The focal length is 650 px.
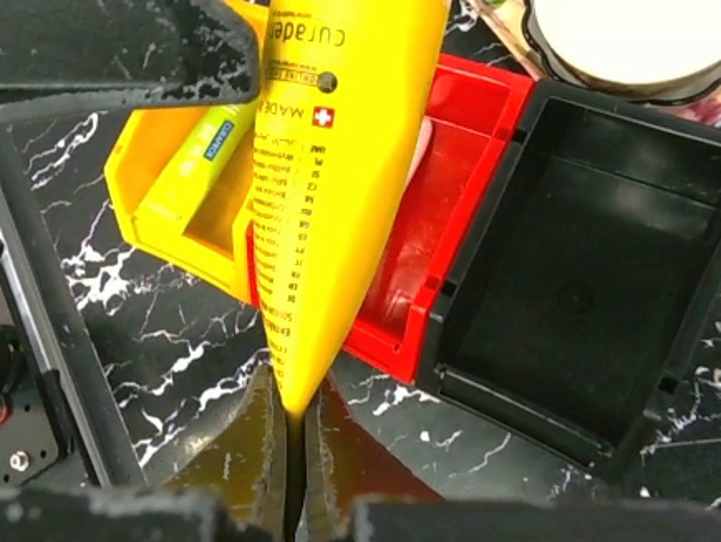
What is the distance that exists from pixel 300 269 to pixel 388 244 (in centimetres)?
33.4

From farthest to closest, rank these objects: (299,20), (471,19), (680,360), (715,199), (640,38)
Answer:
(471,19) → (715,199) → (640,38) → (680,360) → (299,20)

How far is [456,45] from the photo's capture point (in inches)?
18.28

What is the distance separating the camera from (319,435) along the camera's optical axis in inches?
3.84

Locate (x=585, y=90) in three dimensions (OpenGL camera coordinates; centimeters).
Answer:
(11.6, 9.3, -34.9)

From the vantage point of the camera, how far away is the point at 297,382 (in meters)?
0.111

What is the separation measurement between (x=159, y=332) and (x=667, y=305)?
1.121 ft

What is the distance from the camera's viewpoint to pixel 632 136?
353mm

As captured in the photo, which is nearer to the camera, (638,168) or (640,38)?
(640,38)

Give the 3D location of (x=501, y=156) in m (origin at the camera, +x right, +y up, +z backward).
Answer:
(0.075, 0.061, -0.358)

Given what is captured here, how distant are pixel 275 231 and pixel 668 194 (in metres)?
0.349

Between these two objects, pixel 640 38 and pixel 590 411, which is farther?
pixel 590 411

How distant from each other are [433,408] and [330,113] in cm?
33.1

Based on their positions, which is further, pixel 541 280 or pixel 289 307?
pixel 541 280

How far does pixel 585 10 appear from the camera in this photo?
362 mm

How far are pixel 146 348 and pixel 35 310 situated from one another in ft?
0.372

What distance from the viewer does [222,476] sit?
82 mm

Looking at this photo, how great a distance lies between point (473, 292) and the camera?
1.241 feet

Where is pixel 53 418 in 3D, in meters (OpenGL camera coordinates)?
(-0.240, -0.115, -0.484)

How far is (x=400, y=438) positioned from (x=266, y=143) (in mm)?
331

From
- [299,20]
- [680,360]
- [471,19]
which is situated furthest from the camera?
[471,19]

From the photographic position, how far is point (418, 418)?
414mm

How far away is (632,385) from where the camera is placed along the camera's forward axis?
0.381 meters
